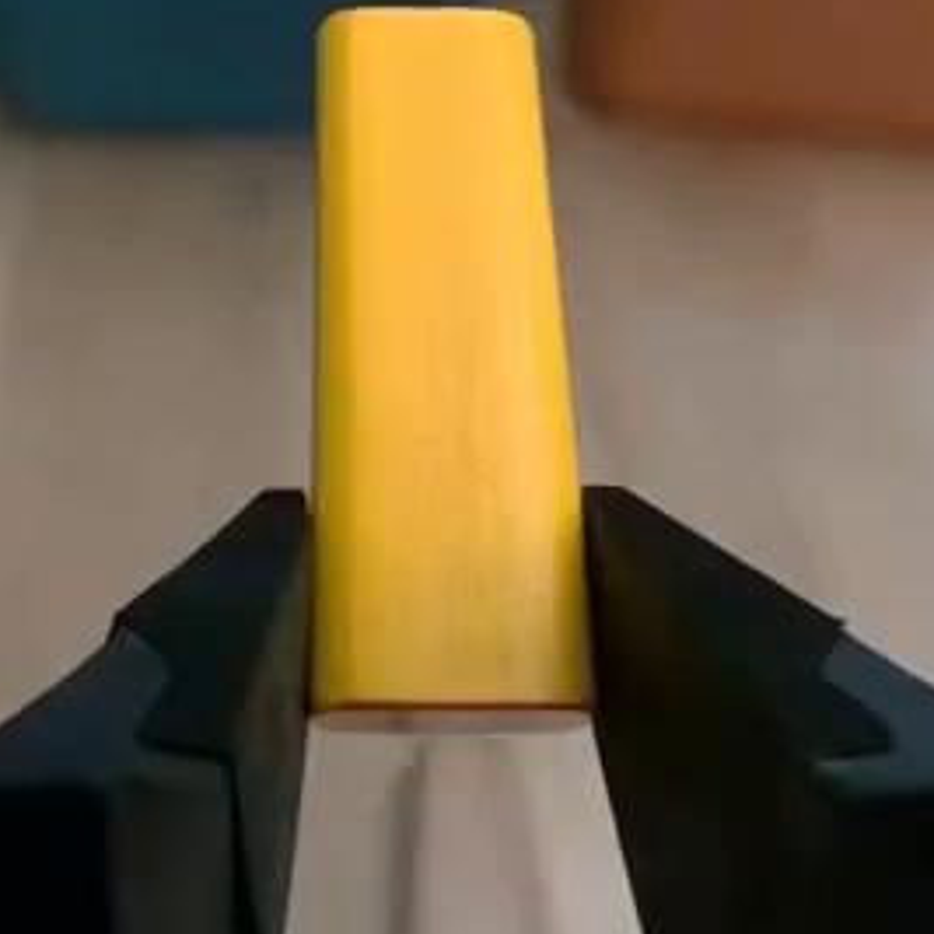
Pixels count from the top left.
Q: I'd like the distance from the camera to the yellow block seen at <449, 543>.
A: 9.3 cm or so.
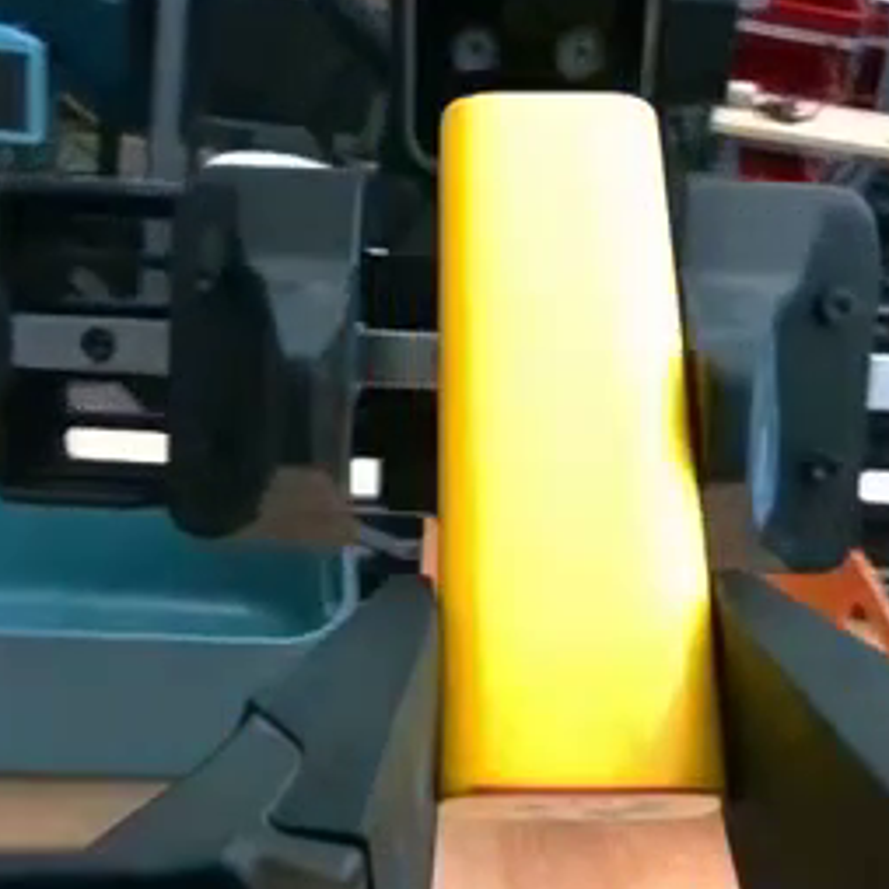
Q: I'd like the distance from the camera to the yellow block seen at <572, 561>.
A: 10.1 cm or so.
